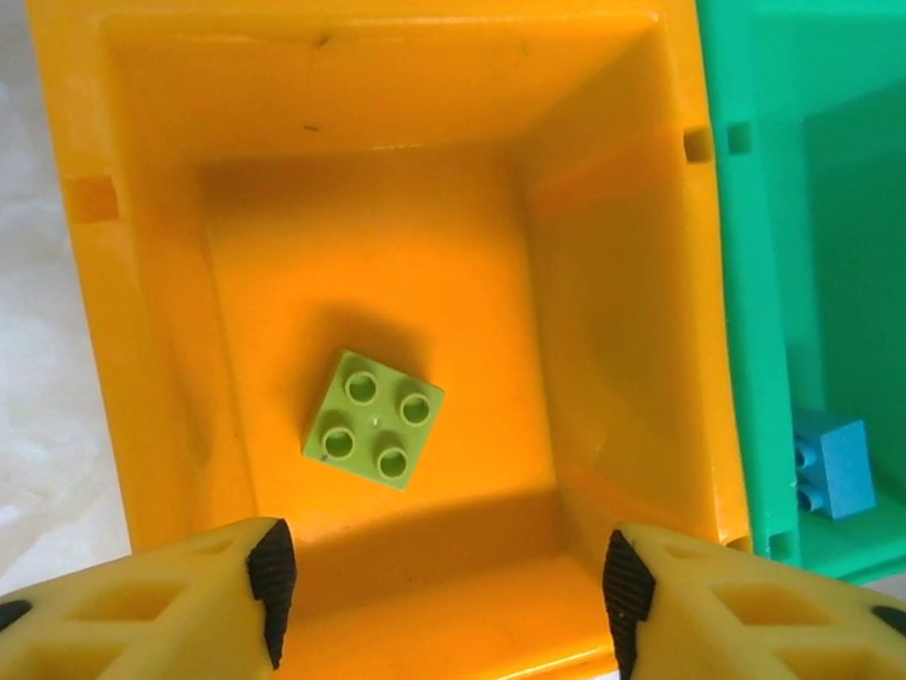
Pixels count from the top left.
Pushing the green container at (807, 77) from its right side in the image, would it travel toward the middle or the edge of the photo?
The middle
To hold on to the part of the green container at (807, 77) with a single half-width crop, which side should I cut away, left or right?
Left
